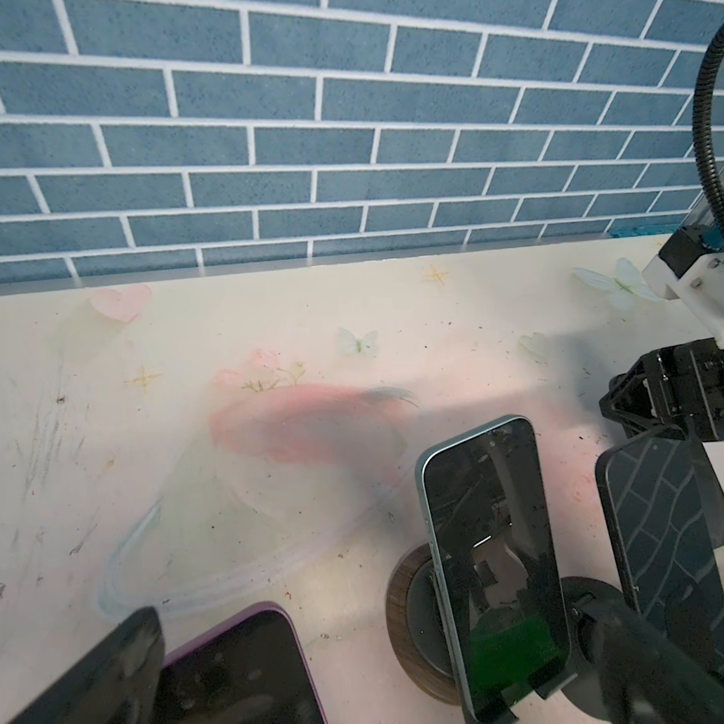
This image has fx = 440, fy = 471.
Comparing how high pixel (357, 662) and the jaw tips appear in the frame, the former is lower.
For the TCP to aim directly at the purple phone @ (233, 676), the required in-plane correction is 2.0 in left and 3.1 in down.
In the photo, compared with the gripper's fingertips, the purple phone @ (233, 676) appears lower.
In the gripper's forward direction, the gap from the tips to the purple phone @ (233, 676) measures 1.4 in.
